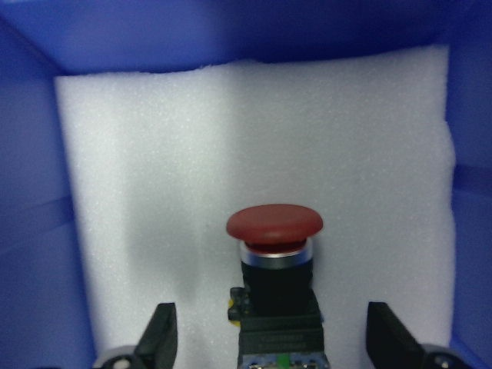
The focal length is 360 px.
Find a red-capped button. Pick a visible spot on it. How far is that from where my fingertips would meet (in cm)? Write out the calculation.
Where the fingertips would meet: pixel (275, 313), depth ≈ 16.0 cm
Red-capped button: pixel (282, 224), depth ≈ 13.1 cm
Ahead = object depth − fingertip depth = 13.1 − 16.0 = -2.9 cm
Right of the fingertips ≈ 0.0 cm
Down from the fingertips ≈ -4.3 cm
Straight-line distance = √(ahead² + right² + down²) = √((-2.9)² + 0.0² + (-4.3)²) = 5.2 cm
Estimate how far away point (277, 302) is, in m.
0.139
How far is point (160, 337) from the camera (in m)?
0.121
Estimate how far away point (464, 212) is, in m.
0.152
